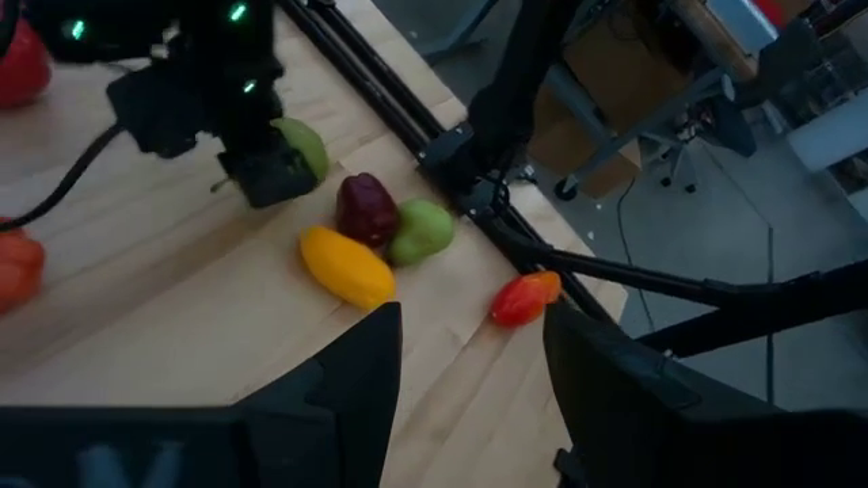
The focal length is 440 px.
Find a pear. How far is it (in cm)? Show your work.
Position in the image: (426, 229)
Endpoints: (415, 263), (431, 202)
Size in pixels = sqrt((431 - 415)^2 + (263 - 202)^2) = 63 px
True size ≈ 7.4 cm
Distance from the camera = focal length * true size / size in pixels = 440 * 7.4 / 63 = 51.7 cm
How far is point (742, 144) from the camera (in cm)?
333.7
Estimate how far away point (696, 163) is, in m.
3.750
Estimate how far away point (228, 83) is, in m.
0.300
